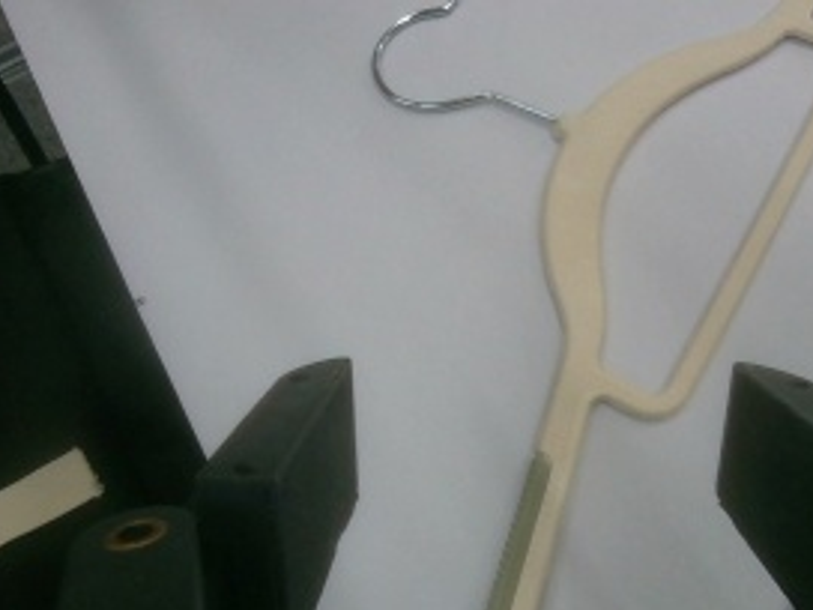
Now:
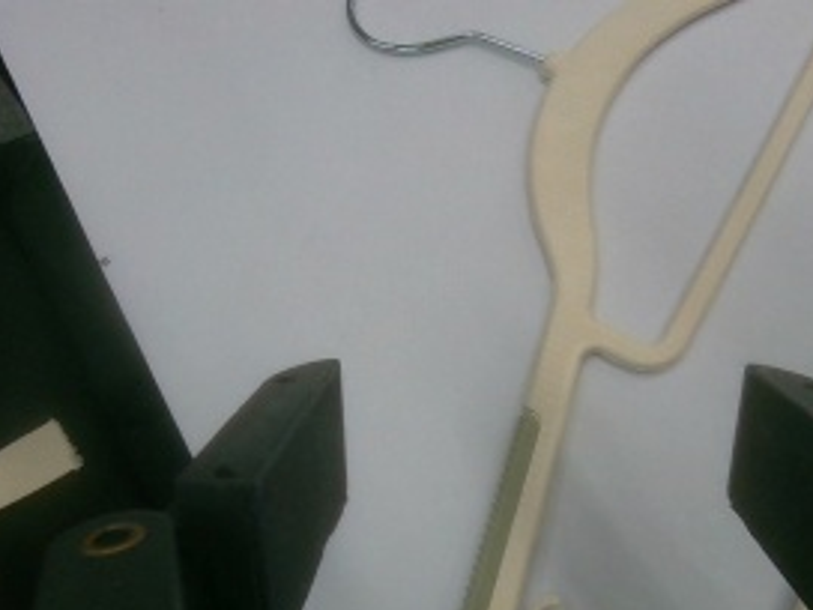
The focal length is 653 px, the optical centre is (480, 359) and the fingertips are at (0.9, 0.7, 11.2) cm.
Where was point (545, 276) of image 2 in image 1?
[557, 327]
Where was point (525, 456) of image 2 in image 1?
[537, 497]
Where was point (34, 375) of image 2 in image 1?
[58, 404]
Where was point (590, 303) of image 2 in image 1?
[599, 354]
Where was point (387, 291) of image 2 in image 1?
[404, 334]
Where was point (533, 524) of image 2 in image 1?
[544, 563]
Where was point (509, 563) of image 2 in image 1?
[521, 599]
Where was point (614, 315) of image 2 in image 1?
[621, 365]
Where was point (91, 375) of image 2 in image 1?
[113, 404]
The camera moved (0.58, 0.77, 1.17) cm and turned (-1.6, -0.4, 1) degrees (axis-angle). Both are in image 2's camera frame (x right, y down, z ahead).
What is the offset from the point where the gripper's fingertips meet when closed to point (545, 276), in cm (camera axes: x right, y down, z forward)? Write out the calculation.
Match in image 1: (557, 327)
Lens distortion: small
Without the rotation = (557, 327) rotated by (1.6, 0.4, -1) degrees = (561, 307)
Shift in y = 307 − 276 = 31 px
Pixels from centre = 307 − 359 = -52 px
Depth = (focal length × move down − pixels from centre × move ahead) ÷ shift = (653 × 0.77 − (-52) × 1.17) ÷ 31 = (502.81 − (-60.84)) ÷ 31 = 563.65 ÷ 31 = 18.2 cm
Right of the camera = (x − centre x) × depth ÷ focal length = (545 − 480) × 18.2 ÷ 653 = 1.8 cm
Down from the camera = (y − centre y) × depth ÷ focal length = (276 − 359) × 18.2 ÷ 653 = -2.3 cm
Offset = (right, down, depth) − fingertips = (1.8, -2.3, 18.2) − (0.9, 0.7, 11.2) = (0.9, -3.0, 7.0) cm
Between the fingers? no
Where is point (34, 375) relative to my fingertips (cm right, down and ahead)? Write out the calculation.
Match in image 1: (58, 404)
Lens distortion: small
Without the rotation = (58, 404) rotated by (1.6, 0.4, -1) degrees = (66, 393)
Shift in x = 66 − 34 = 32 px
Pixels from centre = 66 − 480 = -414 px
Depth = (focal length × move right − pixels from centre × move ahead) ÷ shift = (653 × 0.58 − (-414) × 1.17) ÷ 32 = (378.74 − (-484.38)) ÷ 32 = 863.12 ÷ 32 = 27.0 cm
Right of the camera ≈ -18.6 cm
Down from the camera ≈ 0.7 cm
Offset = (right, down, depth) − fingertips = (-18.6, 0.7, 27.0) − (0.9, 0.7, 11.2) = (-19.5, 0.0, 15.8) cm
Between the fingers? no
